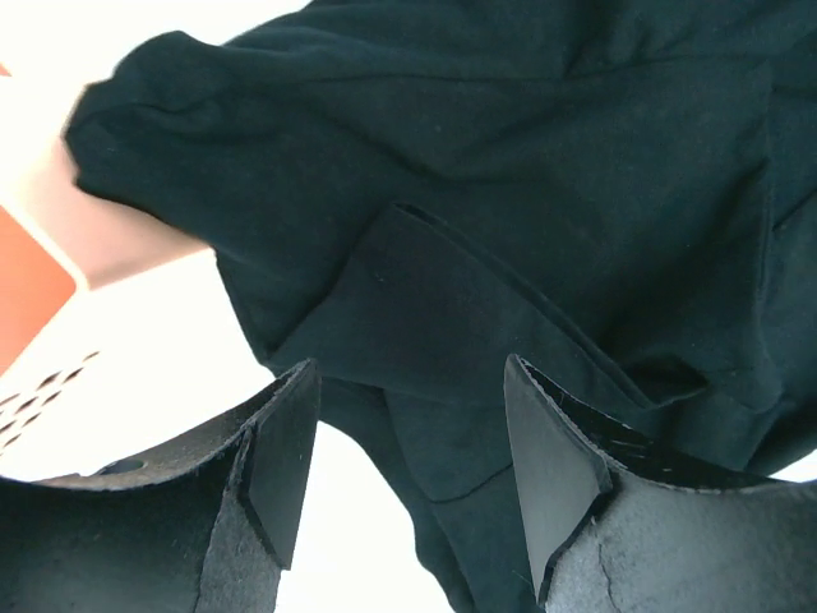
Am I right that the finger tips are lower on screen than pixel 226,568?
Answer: no
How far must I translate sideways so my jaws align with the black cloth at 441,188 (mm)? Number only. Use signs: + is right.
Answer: 11
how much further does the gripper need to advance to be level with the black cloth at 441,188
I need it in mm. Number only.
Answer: 67
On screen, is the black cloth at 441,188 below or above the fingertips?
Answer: above
